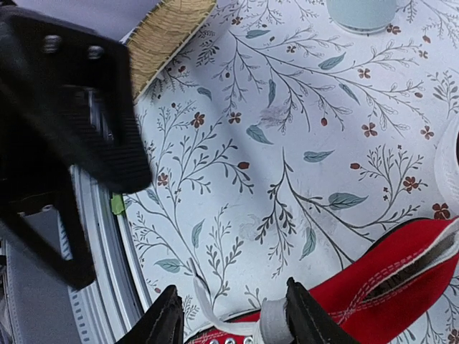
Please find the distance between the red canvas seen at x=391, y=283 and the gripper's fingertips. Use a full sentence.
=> Measured at the fingertips, my distance to the red canvas seen at x=391, y=283 is 9.6 centimeters.
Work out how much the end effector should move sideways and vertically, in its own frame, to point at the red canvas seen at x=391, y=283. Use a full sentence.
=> To center the red canvas seen at x=391, y=283 on the tool axis, the gripper moves 9.3 centimeters right and 2.1 centimeters down.
